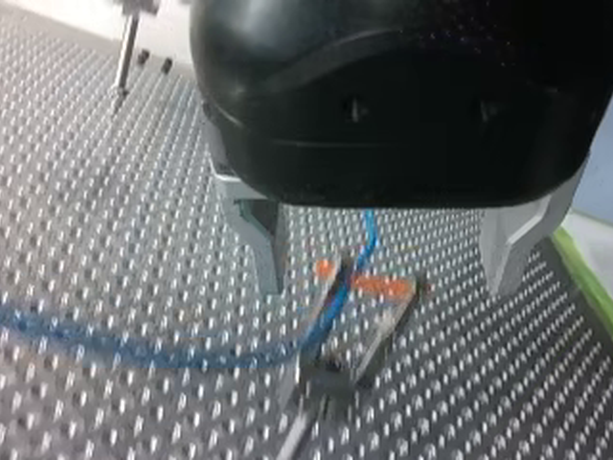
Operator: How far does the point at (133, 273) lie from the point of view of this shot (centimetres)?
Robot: Estimated at 40.9 cm.
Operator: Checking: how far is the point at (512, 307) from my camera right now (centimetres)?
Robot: It's roughly 56.4 cm from the lens.
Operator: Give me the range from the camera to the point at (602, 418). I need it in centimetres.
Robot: Around 46.2 cm.
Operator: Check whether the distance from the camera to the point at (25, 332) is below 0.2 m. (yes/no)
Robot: No
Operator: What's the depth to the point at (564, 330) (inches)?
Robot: The camera is 22.2 in from the point at (564, 330).
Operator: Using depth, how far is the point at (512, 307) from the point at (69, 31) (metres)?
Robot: They're about 0.613 m apart.
